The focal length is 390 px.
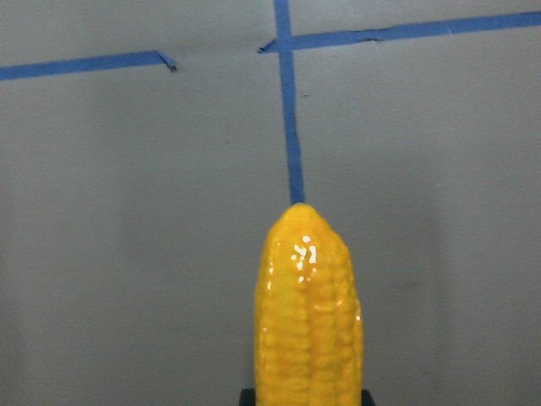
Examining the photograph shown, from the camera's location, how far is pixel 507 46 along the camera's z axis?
10.47 inches

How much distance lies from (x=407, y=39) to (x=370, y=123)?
0.211ft

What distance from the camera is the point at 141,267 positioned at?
27.3 centimetres

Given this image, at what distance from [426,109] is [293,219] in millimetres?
173

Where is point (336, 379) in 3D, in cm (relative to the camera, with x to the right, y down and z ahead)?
(2.1, 5.6, 12.4)

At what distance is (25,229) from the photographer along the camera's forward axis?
0.279m

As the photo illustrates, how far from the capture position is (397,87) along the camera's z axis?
26.9cm

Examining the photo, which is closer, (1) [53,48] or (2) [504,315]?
(2) [504,315]

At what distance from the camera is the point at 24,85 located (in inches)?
11.16

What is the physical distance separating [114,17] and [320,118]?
166 millimetres

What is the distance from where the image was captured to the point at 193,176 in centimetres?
27.4

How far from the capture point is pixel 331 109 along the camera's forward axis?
0.888 feet

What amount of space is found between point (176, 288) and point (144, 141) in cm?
10.6

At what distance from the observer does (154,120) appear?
277mm

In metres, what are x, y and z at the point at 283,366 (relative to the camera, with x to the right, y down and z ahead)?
(0.004, 0.053, 0.125)

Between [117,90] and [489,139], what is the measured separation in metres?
0.261

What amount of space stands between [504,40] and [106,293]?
12.82 inches

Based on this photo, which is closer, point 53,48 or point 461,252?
point 461,252

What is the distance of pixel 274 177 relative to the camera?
0.888ft

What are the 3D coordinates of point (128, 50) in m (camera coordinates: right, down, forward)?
(-0.102, -0.109, 0.280)

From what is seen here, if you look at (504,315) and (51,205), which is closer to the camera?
(504,315)
